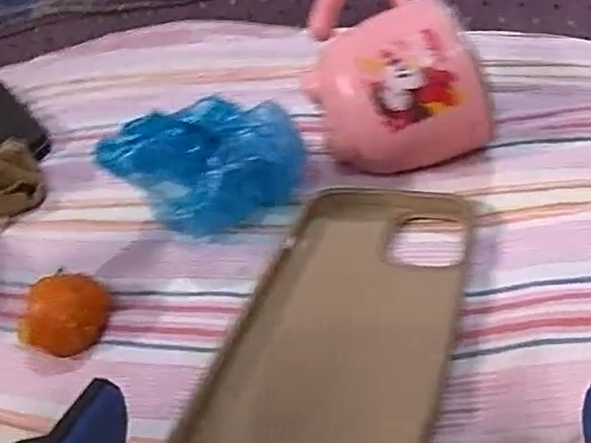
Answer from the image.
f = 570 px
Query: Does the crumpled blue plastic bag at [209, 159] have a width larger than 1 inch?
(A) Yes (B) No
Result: A
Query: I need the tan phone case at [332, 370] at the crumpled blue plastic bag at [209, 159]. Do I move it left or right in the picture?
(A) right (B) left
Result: B
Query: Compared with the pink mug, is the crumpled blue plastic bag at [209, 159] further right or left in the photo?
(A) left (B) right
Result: A
